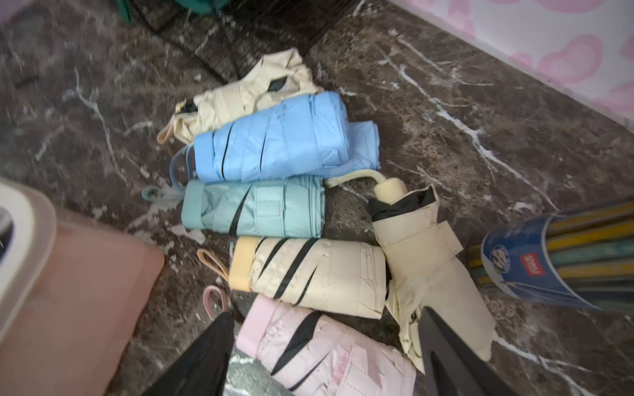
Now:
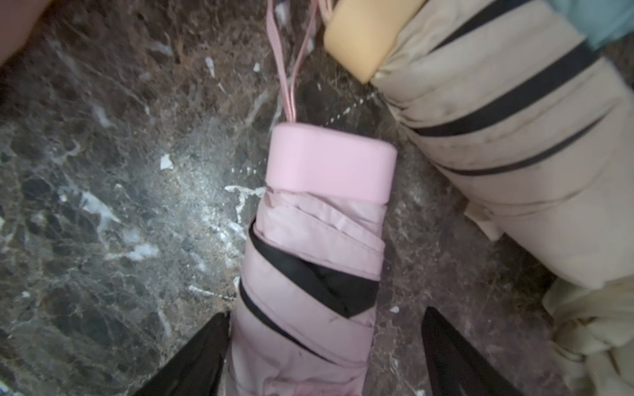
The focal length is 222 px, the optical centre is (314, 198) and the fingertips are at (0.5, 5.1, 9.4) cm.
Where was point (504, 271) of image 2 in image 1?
[372, 327]
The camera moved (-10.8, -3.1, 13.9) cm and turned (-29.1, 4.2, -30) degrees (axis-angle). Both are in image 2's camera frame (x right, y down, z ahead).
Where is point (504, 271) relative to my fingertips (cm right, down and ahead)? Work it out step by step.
Match in image 1: (372, 327)
Lens distortion: small
Corrected for the turn = (372, 327) rotated by (29.1, -4.2, 30) degrees = (314, 211)
Shift in x = 314 - 504 = -190 px
Pixels from centre = 314 - 314 = 0 px
Depth = (focal length * move right - pixels from centre * move ahead) / shift = (222 * (-10.8) - 0 * 13.9) / (-190) = (-2397.6 - 0) / (-190) = -2397.6 / (-190) = 12.6 cm
Right of the camera: about 10.8 cm
Down from the camera: about 3.8 cm
Offset = (right, down, depth) - fingertips = (10.8, 3.8, 12.6) - (0.5, 5.1, 9.4) = (10.3, -1.3, 3.2) cm
If I closed now, would that point be between the fingertips? no
